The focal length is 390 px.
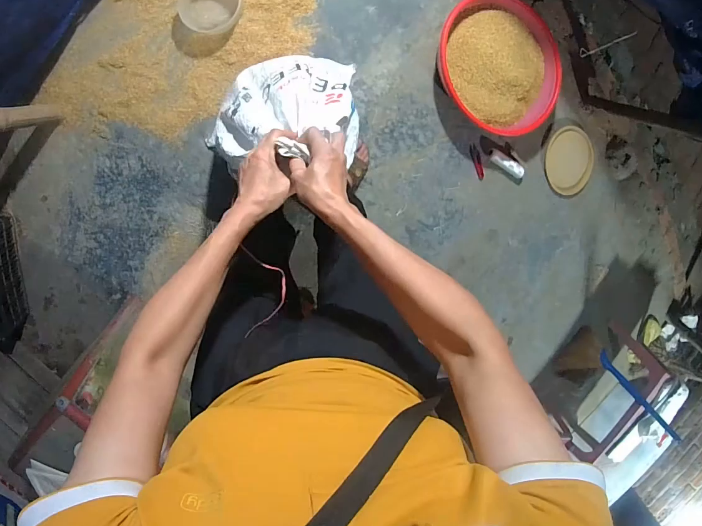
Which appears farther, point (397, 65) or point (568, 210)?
point (568, 210)

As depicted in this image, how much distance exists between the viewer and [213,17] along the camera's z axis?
872 millimetres

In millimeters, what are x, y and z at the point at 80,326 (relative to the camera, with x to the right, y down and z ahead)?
(-1041, 278, 1214)

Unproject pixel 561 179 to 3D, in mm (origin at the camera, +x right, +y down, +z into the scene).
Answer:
(835, -303, 1320)

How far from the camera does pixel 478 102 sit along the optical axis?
41.76 inches

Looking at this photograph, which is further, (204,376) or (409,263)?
(204,376)

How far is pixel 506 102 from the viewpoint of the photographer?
106.1cm

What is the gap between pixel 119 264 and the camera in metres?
1.163

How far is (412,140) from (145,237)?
92.3cm

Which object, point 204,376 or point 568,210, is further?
point 568,210

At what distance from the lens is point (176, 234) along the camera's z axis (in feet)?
3.760

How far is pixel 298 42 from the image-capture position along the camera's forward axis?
97.5 cm

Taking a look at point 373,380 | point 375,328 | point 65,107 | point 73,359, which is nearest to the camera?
point 373,380

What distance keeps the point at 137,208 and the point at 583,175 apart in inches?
65.48

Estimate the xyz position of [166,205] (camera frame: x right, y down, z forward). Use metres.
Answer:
(-0.578, -0.173, 1.098)

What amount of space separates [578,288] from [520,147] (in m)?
0.779

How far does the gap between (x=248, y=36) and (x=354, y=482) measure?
1.086 meters

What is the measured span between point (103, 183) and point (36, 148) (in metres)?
0.303

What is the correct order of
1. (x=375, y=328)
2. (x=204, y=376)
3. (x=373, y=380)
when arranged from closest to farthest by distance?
(x=373, y=380) < (x=204, y=376) < (x=375, y=328)

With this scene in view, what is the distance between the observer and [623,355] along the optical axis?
1791 millimetres

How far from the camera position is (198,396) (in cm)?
42.3

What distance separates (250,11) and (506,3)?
811 mm

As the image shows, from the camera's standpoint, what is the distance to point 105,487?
0.622 feet
